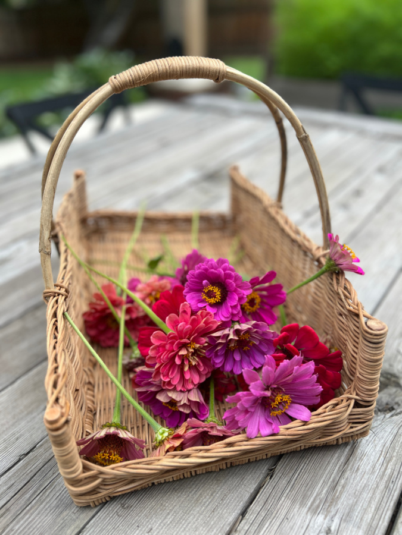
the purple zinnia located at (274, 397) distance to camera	501 millimeters
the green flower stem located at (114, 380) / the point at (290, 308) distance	245 millimeters
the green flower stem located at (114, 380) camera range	505 millimeters
